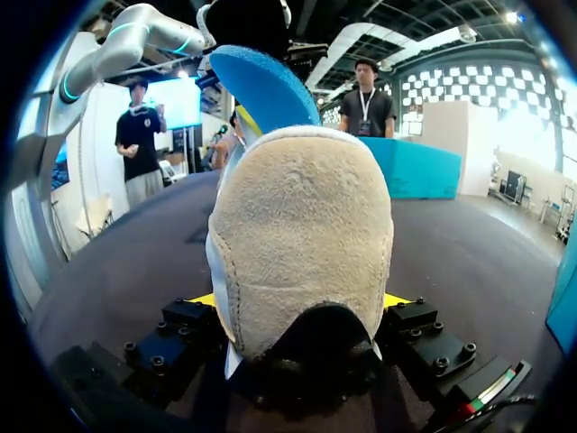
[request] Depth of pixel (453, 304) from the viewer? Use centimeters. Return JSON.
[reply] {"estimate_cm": 11.9}
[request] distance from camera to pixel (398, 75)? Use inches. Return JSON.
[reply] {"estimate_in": 161.7}
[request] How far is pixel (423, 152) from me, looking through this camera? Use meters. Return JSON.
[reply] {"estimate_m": 0.366}
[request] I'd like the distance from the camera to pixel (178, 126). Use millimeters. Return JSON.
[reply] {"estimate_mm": 1630}
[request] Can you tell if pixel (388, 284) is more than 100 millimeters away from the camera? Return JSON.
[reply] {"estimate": true}
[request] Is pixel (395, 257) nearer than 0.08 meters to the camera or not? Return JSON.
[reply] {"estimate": false}
